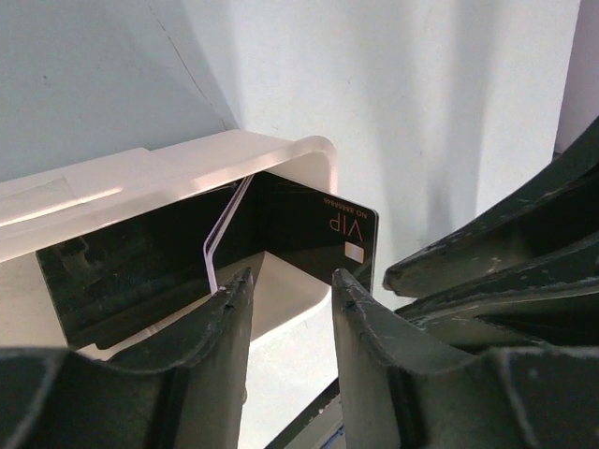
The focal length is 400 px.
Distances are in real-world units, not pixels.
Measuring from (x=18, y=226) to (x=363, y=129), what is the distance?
220 millimetres

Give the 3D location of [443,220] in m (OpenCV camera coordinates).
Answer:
(0.146, -0.004, 0.409)

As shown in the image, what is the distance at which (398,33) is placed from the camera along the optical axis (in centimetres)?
26.9

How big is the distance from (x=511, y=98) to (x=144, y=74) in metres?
0.367

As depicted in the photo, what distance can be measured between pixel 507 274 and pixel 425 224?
0.856 ft

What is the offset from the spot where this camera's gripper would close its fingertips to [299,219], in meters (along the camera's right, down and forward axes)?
(0.003, -0.022, 0.062)

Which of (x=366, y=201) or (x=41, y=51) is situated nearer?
(x=41, y=51)

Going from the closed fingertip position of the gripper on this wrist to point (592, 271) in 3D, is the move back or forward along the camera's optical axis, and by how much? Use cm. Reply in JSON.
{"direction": "back", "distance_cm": 3.4}

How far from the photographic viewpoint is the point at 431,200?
1.245 feet

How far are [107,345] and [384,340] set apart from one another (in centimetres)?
16.8

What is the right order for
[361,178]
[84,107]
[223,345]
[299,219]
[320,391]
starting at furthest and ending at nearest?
[320,391], [361,178], [299,219], [84,107], [223,345]

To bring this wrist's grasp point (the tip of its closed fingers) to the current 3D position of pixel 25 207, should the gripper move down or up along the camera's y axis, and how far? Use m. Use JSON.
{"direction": "up", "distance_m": 0.025}

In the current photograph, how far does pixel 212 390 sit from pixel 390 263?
31.7cm

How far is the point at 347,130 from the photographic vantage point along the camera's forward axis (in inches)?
10.72

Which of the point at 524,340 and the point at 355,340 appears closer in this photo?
the point at 355,340

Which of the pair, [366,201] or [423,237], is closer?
[366,201]

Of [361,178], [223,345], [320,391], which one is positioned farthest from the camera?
[320,391]

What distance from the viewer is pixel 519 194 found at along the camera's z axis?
15.7 centimetres

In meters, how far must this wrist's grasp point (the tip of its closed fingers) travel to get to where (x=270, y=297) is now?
0.076

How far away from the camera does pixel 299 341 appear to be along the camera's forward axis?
1.080 feet

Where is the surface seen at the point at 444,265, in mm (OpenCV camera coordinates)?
(60, 17, 166)

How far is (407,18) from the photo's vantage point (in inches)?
10.61

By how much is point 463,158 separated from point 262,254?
24.7cm

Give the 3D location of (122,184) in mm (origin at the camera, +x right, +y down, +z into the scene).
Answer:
(-64, -14, 145)

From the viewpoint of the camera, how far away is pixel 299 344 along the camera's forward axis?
33.1 centimetres

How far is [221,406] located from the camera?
0.264 ft

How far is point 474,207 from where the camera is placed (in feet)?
1.460
